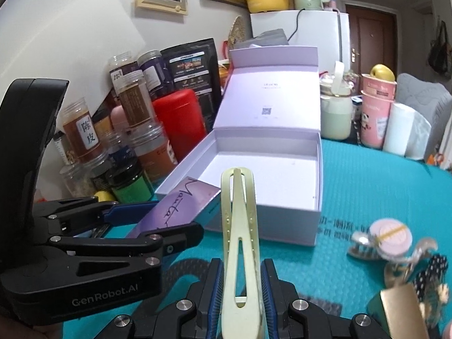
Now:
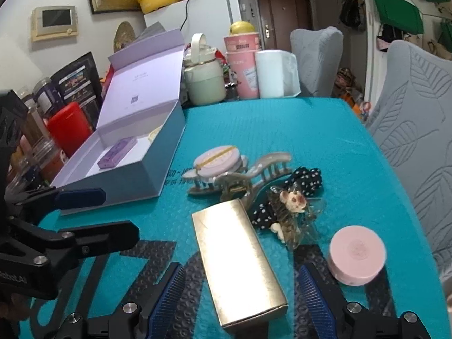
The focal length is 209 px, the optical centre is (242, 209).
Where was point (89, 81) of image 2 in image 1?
[207, 71]
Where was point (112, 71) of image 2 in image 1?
[232, 67]
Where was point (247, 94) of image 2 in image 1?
[372, 141]
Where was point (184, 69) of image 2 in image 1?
[321, 96]
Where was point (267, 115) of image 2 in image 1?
[398, 177]
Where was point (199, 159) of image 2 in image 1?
[375, 229]
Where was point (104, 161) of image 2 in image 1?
hidden
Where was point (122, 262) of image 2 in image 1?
hidden
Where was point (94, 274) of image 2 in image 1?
hidden
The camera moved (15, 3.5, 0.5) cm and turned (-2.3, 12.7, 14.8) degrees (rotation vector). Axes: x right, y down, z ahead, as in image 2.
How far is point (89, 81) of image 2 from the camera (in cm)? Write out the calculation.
Same point in image 1: (207, 71)
Lens distortion: too large to triangulate
Depth ≈ 36.6 cm
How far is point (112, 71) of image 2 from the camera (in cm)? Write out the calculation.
Same point in image 1: (232, 67)
Lens distortion: too large to triangulate
Depth ≈ 41.6 cm
